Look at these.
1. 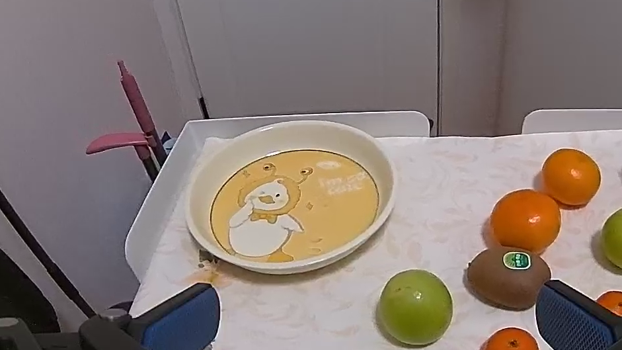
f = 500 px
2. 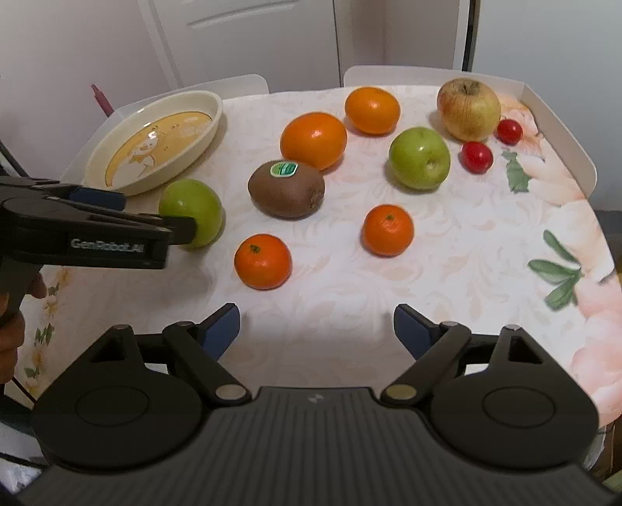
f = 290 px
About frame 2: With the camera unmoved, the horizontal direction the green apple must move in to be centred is right.
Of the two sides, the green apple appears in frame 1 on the right.
